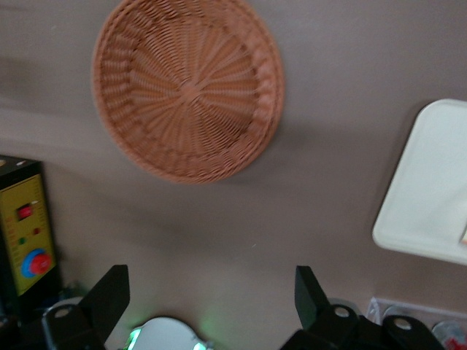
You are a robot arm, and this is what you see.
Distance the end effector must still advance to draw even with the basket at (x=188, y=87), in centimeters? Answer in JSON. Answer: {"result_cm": 32.8}
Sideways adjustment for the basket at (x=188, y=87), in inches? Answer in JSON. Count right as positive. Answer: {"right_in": -2.5}
